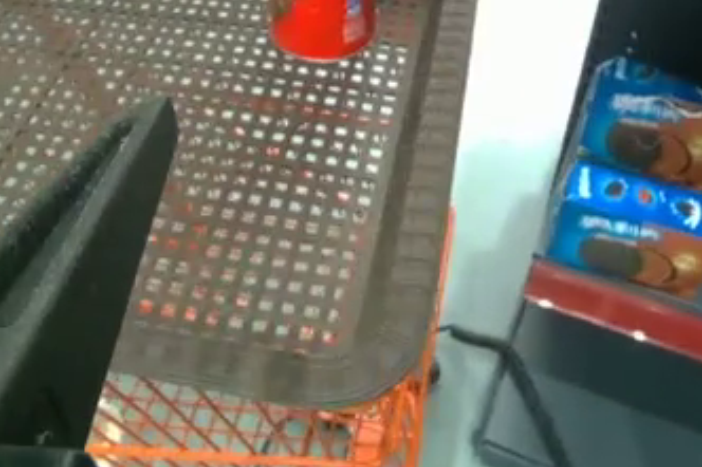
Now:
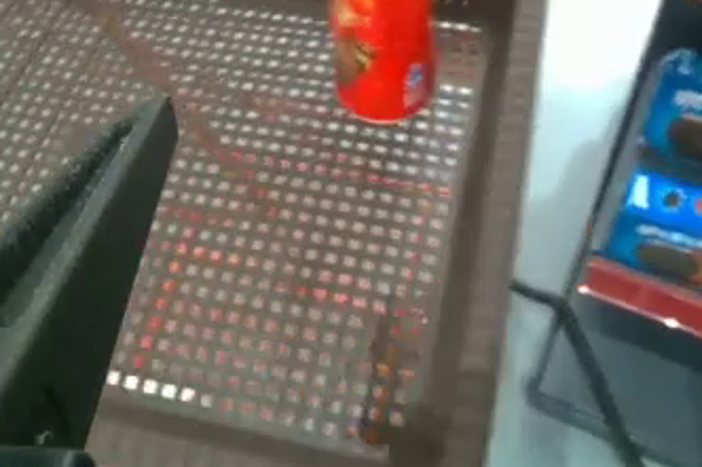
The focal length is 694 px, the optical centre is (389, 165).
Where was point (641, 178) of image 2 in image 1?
[583, 169]
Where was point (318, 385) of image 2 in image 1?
[244, 310]
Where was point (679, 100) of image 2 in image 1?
[617, 104]
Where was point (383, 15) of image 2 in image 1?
out of view
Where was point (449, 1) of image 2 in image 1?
out of view
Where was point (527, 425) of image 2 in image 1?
out of view
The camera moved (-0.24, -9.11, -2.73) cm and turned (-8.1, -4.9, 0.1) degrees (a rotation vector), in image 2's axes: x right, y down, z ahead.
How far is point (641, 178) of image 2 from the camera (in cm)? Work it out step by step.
In image 1: (583, 169)
Lens distortion: small
Without the rotation = (583, 169) rotated by (8.1, 4.9, -0.1) degrees = (651, 69)
Disparity in y = 69 - 178 = -109 px
Pixels from centre = 69 - 165 = -96 px
Depth = (focal length × move down - pixels from centre × move ahead) / disparity = (694 × (-9.11) - (-96) × (-2.73)) / (-109) = (-6322.34 - 262.08) / (-109) = -6584.42 / (-109) = 60.4 cm
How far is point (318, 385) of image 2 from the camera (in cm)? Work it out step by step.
In image 1: (244, 310)
Lens distortion: small
Without the rotation = (244, 310) rotated by (8.1, 4.9, -0.1) degrees = (307, 209)
Disparity in y = 209 - 385 = -176 px
Pixels from centre = 209 - 165 = 44 px
Depth = (focal length × move down - pixels from centre × move ahead) / disparity = (694 × (-9.11) - 44 × (-2.73)) / (-176) = (-6322.34 - (-120.12)) / (-176) = -6202.22 / (-176) = 35.2 cm
